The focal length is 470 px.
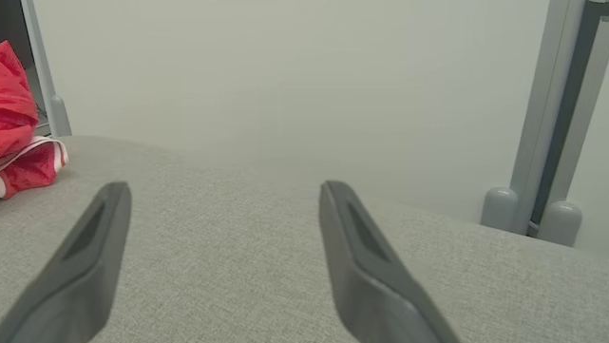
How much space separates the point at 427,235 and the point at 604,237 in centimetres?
39.9

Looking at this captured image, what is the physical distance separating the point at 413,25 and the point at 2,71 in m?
0.504

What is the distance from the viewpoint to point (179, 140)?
935 millimetres

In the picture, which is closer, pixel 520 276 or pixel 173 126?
pixel 520 276

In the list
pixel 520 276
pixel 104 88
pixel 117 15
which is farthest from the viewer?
pixel 104 88

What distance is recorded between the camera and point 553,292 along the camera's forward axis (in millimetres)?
331

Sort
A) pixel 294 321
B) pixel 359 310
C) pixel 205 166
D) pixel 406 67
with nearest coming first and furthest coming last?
pixel 359 310, pixel 294 321, pixel 205 166, pixel 406 67

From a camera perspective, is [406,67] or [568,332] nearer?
[568,332]

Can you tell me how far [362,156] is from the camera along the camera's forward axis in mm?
770

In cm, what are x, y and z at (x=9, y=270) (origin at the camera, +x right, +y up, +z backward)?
(-21.7, -7.4, -31.7)

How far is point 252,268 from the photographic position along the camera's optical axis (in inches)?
12.95

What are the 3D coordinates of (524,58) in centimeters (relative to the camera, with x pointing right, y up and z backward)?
(26.0, 13.7, -61.3)

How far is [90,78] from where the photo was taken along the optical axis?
0.977 meters

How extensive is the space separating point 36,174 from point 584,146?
63.3cm

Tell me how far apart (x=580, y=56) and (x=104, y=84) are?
0.837 m

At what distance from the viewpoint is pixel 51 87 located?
3.415 feet

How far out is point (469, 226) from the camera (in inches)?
16.22

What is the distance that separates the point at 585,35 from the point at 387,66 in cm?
22.6

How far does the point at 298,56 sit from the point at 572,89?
0.356 meters

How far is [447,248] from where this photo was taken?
371 millimetres

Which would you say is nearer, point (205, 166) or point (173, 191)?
point (173, 191)

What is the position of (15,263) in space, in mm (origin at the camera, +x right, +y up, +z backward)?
(-217, -71, -325)

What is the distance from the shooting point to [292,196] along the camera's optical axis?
17.55 inches
